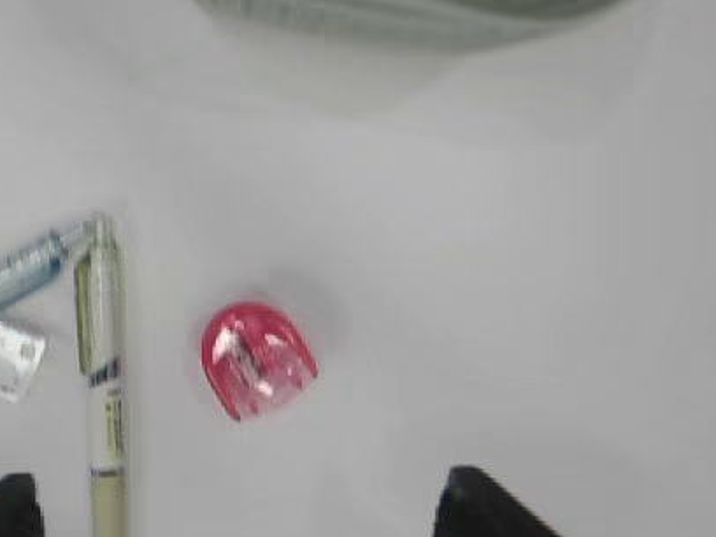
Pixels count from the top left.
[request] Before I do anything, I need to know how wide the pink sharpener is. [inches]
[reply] 1.4 inches
